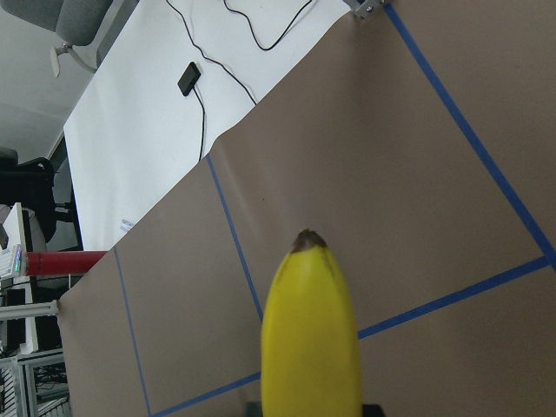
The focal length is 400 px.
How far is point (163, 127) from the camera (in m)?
1.067
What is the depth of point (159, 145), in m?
1.076
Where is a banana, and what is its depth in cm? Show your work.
Position in the image: (311, 362)
Opposite edges: (263, 323), (354, 323)
Size in pixels = 354 - 263 = 91 px
Real size ≈ 3.2 cm
Distance from the camera = focal length * real size / size in pixels = 400 * 3.2 / 91 = 14.1 cm
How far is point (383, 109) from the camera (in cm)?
51.9
